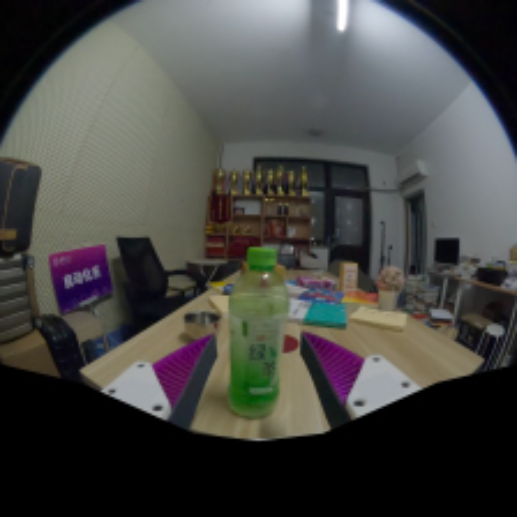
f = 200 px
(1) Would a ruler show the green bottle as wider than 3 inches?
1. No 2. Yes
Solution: 1
